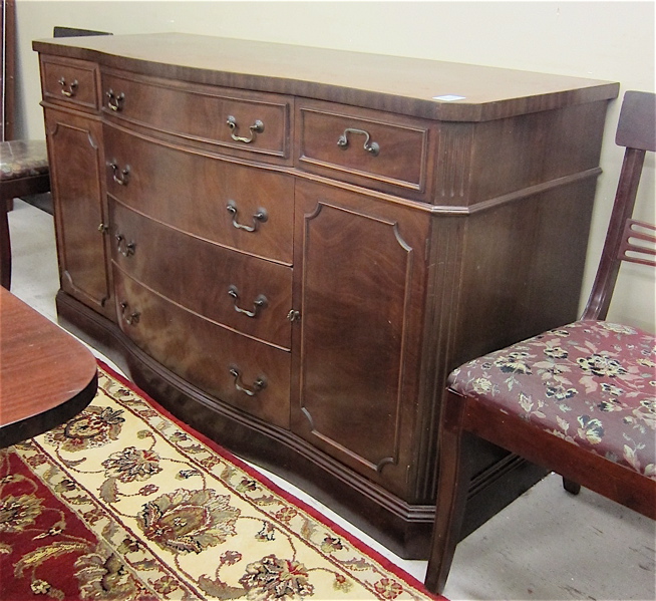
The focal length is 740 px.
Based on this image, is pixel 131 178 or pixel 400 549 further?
pixel 131 178

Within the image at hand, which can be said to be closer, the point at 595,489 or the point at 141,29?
the point at 595,489

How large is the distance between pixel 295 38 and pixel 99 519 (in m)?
1.49

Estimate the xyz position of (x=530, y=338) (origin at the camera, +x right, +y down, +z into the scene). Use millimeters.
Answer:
(418, 79, 1535)

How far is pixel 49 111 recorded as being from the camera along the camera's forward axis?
236 centimetres

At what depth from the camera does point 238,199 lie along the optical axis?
1.68m

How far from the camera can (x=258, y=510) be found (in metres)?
1.70

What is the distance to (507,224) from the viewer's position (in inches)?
57.0

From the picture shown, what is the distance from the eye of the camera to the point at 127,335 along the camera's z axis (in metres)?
2.26

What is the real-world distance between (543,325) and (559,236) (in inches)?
8.1

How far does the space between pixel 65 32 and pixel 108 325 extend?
134 centimetres

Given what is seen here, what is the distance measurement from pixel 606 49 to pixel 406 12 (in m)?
0.57

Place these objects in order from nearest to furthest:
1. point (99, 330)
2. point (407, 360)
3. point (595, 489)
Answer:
1. point (595, 489)
2. point (407, 360)
3. point (99, 330)

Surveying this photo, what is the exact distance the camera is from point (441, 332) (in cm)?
141

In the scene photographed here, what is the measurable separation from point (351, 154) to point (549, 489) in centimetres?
98

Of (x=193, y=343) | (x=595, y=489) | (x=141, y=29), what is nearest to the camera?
(x=595, y=489)

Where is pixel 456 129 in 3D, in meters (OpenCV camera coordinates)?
(0.22, -0.29, 1.27)

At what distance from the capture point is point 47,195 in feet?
12.5

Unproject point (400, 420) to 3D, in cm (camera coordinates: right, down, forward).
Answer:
(15, 24, 151)

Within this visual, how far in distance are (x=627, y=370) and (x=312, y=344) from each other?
66cm

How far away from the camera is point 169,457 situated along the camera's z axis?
1.89 meters

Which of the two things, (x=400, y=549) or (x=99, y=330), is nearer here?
(x=400, y=549)

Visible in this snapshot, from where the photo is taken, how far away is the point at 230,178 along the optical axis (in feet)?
5.52
